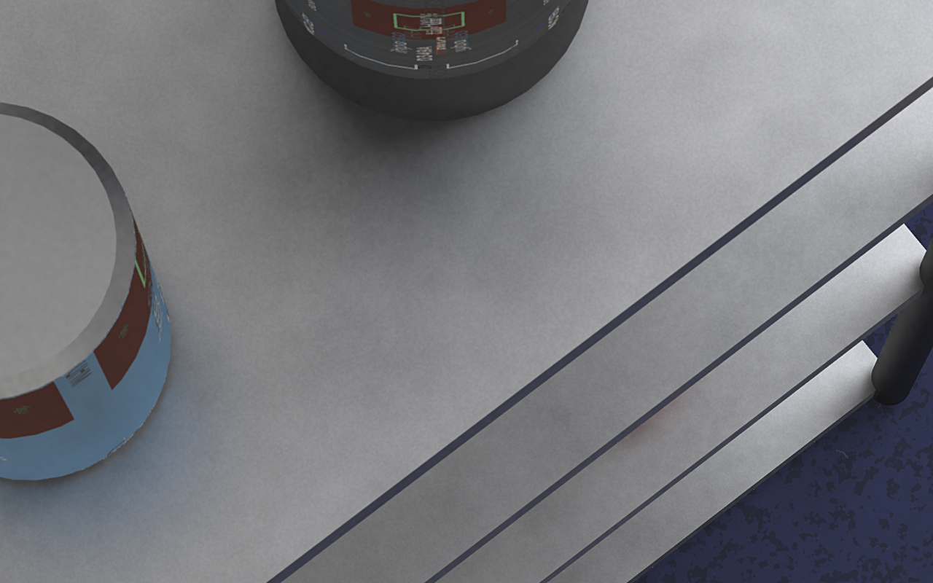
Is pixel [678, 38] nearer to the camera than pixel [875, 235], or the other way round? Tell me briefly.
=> Pretty sure it's pixel [678, 38].
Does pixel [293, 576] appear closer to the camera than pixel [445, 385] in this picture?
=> no
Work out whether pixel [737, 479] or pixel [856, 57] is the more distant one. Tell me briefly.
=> Pixel [737, 479], by depth.
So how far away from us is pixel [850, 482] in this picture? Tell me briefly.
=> It's roughly 1.561 m from the lens.
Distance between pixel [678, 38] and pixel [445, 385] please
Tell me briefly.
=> Just about 0.115 m.
